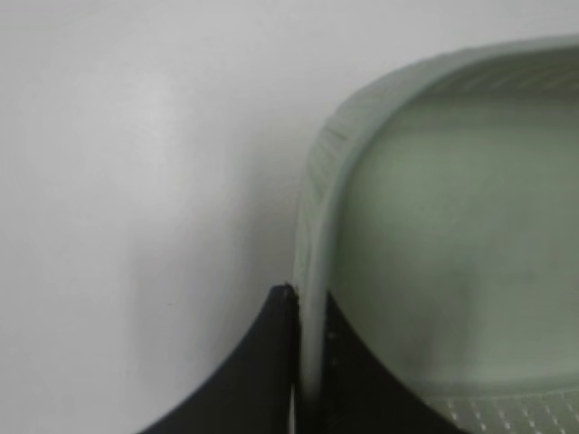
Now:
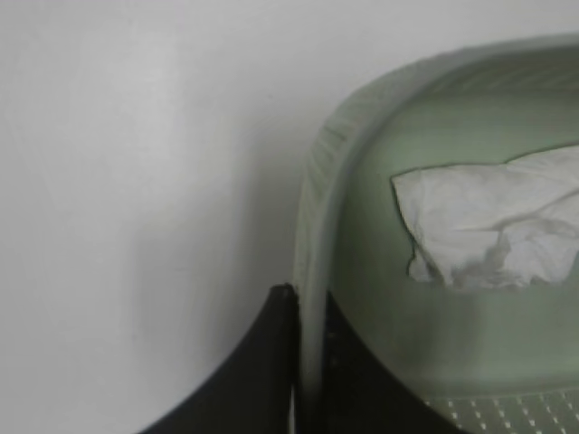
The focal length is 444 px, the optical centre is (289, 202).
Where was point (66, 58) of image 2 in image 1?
[71, 102]
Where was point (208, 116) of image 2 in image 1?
[206, 155]
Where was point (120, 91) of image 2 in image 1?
[122, 133]
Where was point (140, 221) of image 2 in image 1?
[139, 257]
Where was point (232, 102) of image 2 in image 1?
[230, 142]
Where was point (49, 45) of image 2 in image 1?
[55, 90]
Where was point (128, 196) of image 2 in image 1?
[127, 233]
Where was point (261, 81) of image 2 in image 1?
[257, 122]
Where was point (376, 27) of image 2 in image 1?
[367, 71]
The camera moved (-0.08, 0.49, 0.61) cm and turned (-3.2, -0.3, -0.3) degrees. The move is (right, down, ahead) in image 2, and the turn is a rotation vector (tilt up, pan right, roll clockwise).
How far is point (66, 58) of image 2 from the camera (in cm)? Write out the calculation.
Match in image 1: (71, 102)
Lens distortion: small
Without the rotation = (71, 102) rotated by (3.2, 0.3, 0.3) degrees = (71, 75)
Disparity in y = 75 − 58 = 17 px
Pixels from centre = 75 − 202 = -127 px
Depth = (focal length × move down − pixels from centre × move ahead) / disparity = (444 × 0.49 − (-127) × 0.61) / 17 = (217.56 − (-77.47)) / 17 = 295.03 / 17 = 17.4 cm
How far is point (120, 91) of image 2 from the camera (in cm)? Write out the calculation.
Match in image 1: (122, 133)
Lens distortion: small
Without the rotation = (122, 133) rotated by (3.2, 0.3, 0.3) degrees = (123, 107)
Disparity in y = 107 − 91 = 16 px
Pixels from centre = 107 − 202 = -95 px
Depth = (focal length × move down − pixels from centre × move ahead) / disparity = (444 × 0.49 − (-95) × 0.61) / 16 = (217.56 − (-57.95)) / 16 = 275.51 / 16 = 17.2 cm
